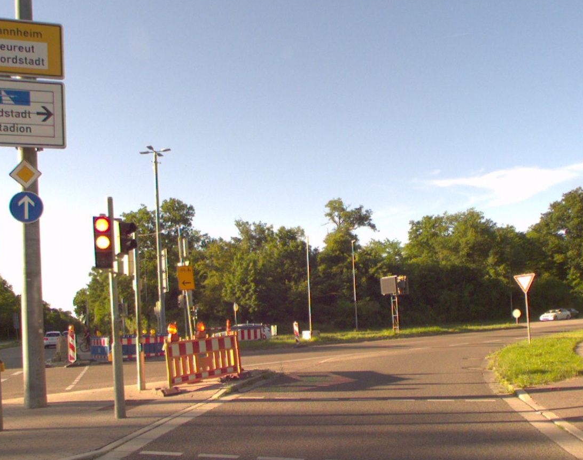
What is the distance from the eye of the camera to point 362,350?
72.7 feet

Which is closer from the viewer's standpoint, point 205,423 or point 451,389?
point 205,423

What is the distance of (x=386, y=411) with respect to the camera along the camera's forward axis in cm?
801

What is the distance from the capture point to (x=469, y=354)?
18355mm

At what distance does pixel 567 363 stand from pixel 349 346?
14.1 meters

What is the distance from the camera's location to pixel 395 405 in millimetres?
8441

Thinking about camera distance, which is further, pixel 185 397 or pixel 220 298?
pixel 220 298

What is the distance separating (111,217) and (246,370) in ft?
23.5

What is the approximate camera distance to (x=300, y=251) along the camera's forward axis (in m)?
68.6

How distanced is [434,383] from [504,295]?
225ft

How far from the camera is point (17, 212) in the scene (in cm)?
961

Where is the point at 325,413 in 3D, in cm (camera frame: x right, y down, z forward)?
(54, 285, 786)

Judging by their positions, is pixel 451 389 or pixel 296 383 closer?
pixel 451 389

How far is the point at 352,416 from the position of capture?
7.59m

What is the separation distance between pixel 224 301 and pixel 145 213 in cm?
2515

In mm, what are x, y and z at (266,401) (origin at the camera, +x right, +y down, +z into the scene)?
(-461, 3051, 9039)

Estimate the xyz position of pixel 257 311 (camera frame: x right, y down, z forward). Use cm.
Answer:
(-373, 875, 5522)

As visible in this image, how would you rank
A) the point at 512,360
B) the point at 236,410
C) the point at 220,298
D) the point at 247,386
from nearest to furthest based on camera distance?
the point at 236,410 → the point at 247,386 → the point at 512,360 → the point at 220,298

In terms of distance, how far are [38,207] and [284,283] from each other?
59.6 m

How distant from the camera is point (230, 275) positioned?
57333 millimetres

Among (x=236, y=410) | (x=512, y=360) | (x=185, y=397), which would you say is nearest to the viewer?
(x=236, y=410)

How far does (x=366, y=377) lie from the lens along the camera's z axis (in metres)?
12.4

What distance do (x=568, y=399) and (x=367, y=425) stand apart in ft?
12.3
